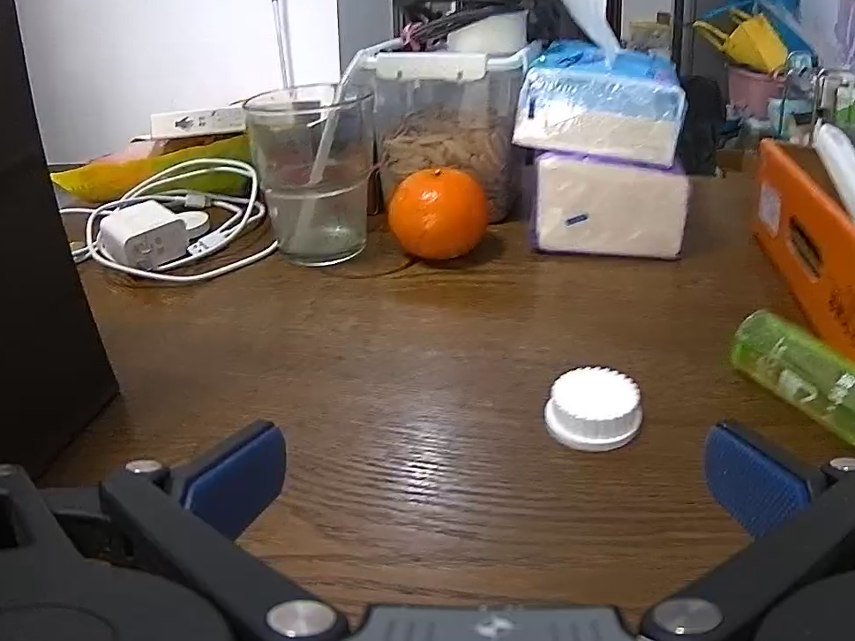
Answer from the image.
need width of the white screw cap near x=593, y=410 4.3 centimeters
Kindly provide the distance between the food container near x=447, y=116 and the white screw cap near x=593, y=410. 25.9 centimeters
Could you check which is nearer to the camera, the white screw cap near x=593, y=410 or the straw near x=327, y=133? the white screw cap
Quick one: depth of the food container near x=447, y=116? 45.5 centimeters
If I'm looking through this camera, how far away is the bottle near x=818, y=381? 26.7 centimeters
